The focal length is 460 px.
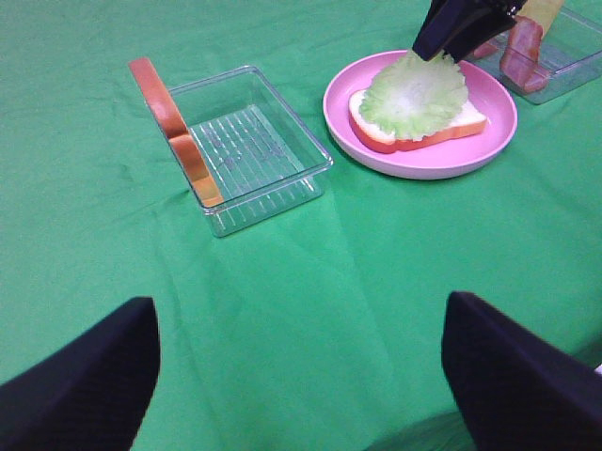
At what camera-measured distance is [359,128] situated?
1.669 feet

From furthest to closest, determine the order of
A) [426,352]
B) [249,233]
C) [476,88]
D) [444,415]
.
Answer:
[476,88] → [249,233] → [426,352] → [444,415]

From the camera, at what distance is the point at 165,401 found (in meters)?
0.346

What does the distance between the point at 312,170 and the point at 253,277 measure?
4.40 inches

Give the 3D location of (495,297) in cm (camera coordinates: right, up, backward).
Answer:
(16.6, -7.8, -39.5)

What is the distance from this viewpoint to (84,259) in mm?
431

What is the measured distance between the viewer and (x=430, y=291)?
1.310ft

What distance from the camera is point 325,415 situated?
336 millimetres

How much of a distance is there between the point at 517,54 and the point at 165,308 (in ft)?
1.579

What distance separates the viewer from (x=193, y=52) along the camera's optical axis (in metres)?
0.660

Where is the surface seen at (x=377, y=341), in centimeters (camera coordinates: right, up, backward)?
(6.3, -10.9, -37.2)

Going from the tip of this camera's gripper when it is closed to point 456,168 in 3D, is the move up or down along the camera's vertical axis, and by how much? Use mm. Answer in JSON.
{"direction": "up", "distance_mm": 68}

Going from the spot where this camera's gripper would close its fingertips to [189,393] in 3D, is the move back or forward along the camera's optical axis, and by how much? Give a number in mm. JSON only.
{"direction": "forward", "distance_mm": 228}

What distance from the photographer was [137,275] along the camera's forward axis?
417mm

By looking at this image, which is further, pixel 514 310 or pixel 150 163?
pixel 150 163

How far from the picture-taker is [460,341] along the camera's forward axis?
110mm

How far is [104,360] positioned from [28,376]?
0.013 metres

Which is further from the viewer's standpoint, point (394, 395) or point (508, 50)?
point (508, 50)

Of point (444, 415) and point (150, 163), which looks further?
point (150, 163)

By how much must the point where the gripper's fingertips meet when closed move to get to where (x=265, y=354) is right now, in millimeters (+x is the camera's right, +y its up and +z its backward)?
(-26, -86, -246)

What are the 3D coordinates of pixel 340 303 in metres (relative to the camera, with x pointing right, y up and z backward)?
(0.035, -0.083, -0.395)

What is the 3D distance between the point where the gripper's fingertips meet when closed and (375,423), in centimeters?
25.1

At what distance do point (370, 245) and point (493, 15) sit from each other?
246 millimetres

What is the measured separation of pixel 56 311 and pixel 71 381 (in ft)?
1.197

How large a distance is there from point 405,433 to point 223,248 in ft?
0.710

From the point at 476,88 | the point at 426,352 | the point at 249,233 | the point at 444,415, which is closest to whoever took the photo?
the point at 444,415

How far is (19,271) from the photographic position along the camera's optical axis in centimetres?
42.5
